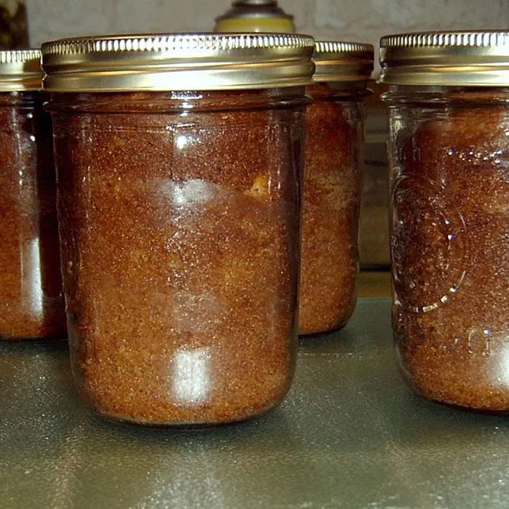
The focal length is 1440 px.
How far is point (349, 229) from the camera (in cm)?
61.8
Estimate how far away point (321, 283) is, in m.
0.610
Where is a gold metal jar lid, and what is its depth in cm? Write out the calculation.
Pixel: (177, 62)
Edge pixels: (43, 64), (310, 59)
Size in pixels = sqrt((310 - 43)^2 + (64 - 59)^2) = 267 px
Physical size ≈ 8.7 cm
Distance = focal length * physical size / size in pixels = 1440 * 8.7 / 267 = 46.9 cm
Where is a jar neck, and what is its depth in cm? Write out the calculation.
Pixel: (179, 99)
Edge pixels: (46, 106), (308, 99)
Size in pixels = sqrt((308 - 46)^2 + (106 - 99)^2) = 262 px
Physical size ≈ 8.7 cm
Distance = focal length * physical size / size in pixels = 1440 * 8.7 / 262 = 47.8 cm
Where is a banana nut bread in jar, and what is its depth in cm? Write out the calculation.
Pixel: (179, 220)
Edge pixels: (177, 37), (185, 424)
Size in pixels = sqrt((185 - 177)^2 + (424 - 37)^2) = 387 px
Physical size ≈ 13.2 cm
Distance = focal length * physical size / size in pixels = 1440 * 13.2 / 387 = 49.1 cm
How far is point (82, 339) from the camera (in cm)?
51.5
